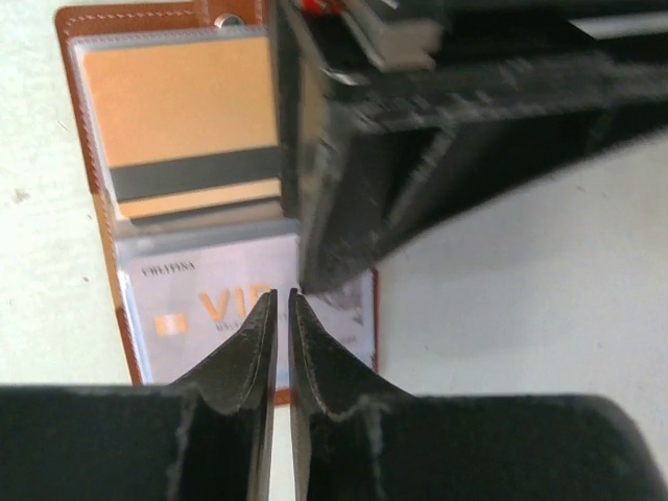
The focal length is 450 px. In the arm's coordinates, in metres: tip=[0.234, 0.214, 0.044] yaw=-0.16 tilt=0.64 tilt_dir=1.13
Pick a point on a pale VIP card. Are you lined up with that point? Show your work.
Pale VIP card: at (198, 287)
Spot straight below the gripper: (270, 279)
Offset right in the image ≈ -0.026 m
Offset up in the image ≈ -0.001 m
Image right, in the arm's axes = (cos(yaw), sin(yaw)) = (cos(-0.16), sin(-0.16)) = (0.987, -0.159)
Image up, in the arm's axes = (-sin(yaw), cos(yaw)) = (0.159, 0.987)
Move = offset right · image right + offset up · image up = -0.026 · (0.987, -0.159) + (-0.001) · (0.159, 0.987) = (-0.026, 0.003) m
Target = tip + move = (0.234, 0.214) + (-0.026, 0.003) = (0.208, 0.217) m
Length of the move = √((-0.026)² + 0.003²) = 0.026 m
Lined up (within 0.02 m)? 0.026 ≥ 0.02, so no
